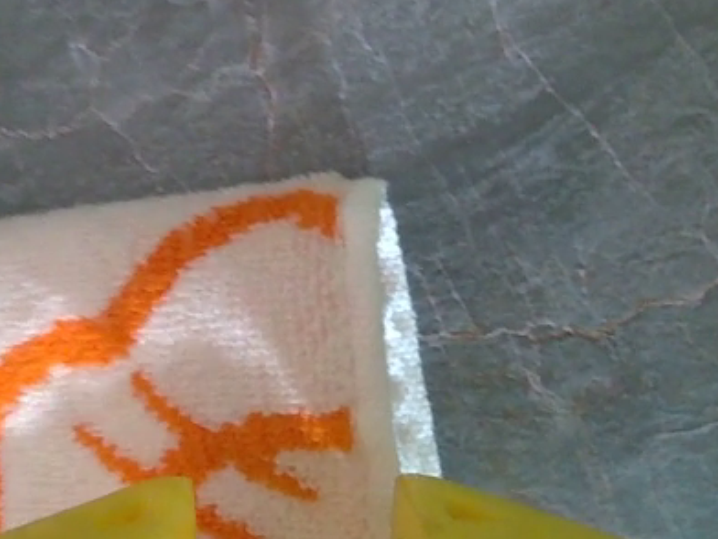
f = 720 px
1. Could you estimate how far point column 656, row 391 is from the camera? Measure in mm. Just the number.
116
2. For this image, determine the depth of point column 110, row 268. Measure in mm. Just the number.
115
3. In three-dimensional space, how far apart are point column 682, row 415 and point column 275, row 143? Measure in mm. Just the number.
77
